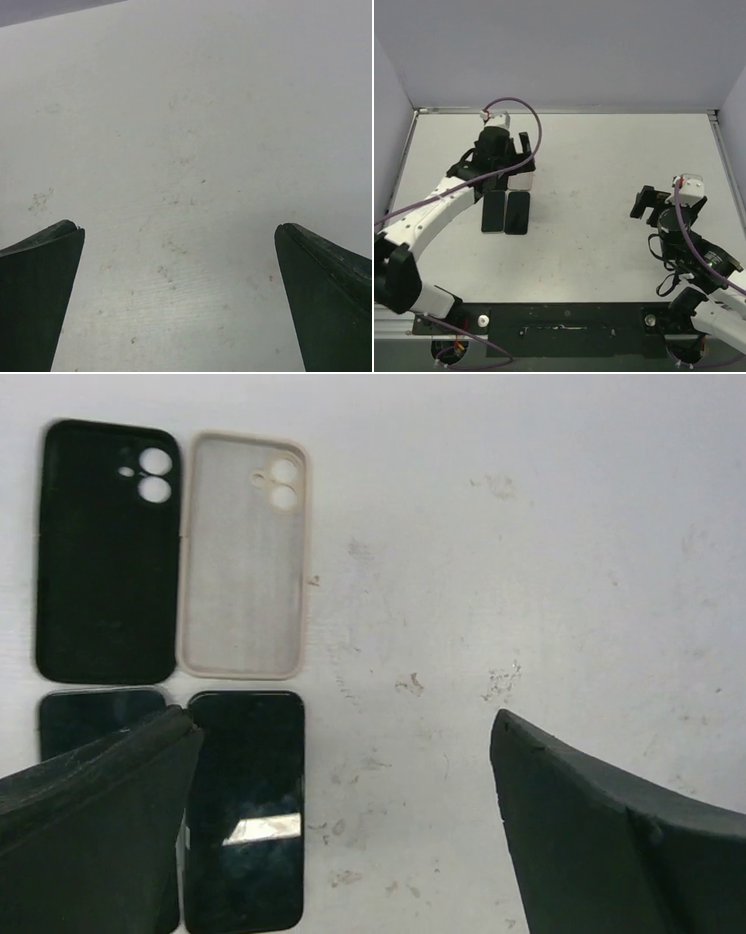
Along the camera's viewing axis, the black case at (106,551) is 29 cm out.
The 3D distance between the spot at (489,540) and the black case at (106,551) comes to 25 cm.
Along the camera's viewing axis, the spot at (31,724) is 28 cm out.
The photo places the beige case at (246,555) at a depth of 32 cm.
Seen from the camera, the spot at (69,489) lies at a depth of 29 cm.
